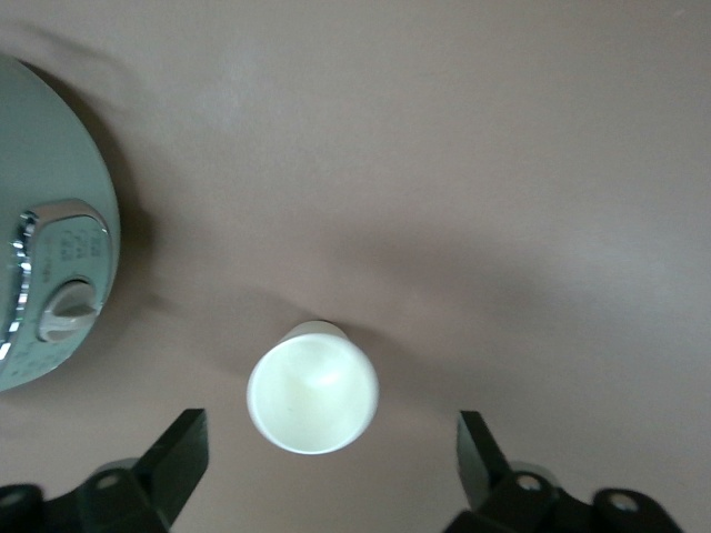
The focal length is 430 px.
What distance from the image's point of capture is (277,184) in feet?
1.07

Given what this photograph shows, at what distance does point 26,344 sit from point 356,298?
21.1 centimetres

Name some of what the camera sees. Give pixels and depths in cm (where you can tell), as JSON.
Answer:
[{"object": "table", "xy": [500, 167], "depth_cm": 32.2}, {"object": "upright white cup", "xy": [312, 386]}]

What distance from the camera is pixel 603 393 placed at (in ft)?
1.16

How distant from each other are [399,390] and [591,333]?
0.530 ft

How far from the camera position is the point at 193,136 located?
31.9 centimetres

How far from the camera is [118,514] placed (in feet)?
0.31

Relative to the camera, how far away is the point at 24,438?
0.36 metres

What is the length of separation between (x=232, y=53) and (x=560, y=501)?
1.074 feet

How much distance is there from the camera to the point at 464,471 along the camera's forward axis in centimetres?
13.8

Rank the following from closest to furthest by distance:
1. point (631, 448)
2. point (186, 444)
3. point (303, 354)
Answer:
point (186, 444), point (303, 354), point (631, 448)

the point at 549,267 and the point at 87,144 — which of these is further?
the point at 549,267

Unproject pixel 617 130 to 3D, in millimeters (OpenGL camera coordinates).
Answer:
(192, 105, -317)

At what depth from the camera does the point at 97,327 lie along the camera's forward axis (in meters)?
0.35

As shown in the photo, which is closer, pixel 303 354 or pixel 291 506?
pixel 303 354

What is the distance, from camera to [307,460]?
1.205 feet

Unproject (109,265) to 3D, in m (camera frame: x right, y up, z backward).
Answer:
(-0.166, 0.003, -0.285)

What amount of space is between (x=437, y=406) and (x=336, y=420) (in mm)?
118
